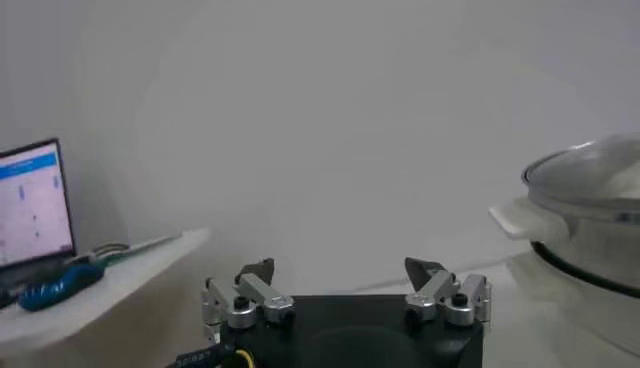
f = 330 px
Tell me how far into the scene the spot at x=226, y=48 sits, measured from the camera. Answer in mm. 645 millimetres
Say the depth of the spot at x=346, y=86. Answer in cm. 61.8 centimetres
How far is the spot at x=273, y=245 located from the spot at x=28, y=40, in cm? 70.5 centimetres
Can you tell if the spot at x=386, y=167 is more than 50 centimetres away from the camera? yes
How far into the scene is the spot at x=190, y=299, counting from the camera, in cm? 74.7 centimetres
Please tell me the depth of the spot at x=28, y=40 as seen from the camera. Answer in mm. 719 millimetres
